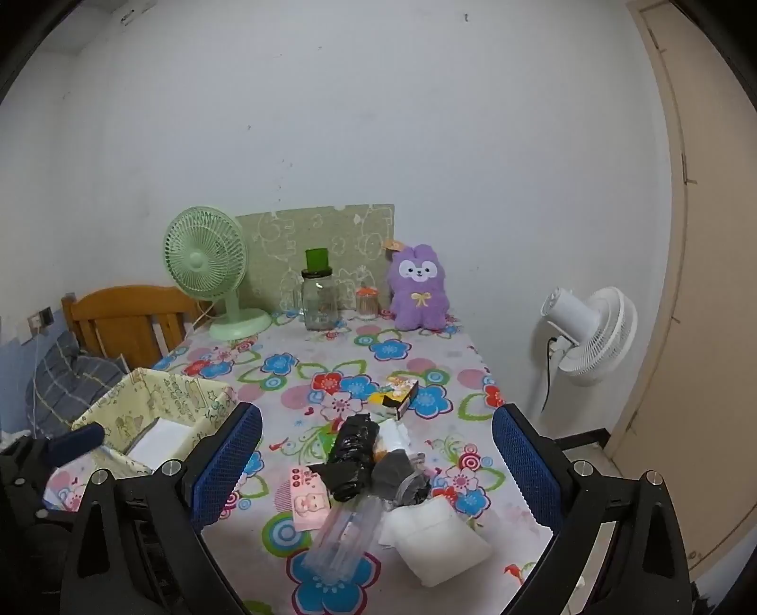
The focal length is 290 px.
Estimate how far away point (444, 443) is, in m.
0.346
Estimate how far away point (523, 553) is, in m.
0.187
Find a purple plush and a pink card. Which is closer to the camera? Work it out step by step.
Purple plush: at (416, 274), depth ≈ 66.9 cm
Pink card: at (311, 507), depth ≈ 25.3 cm
Depths: 25.3 < 66.9
Answer: pink card
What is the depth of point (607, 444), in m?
0.983
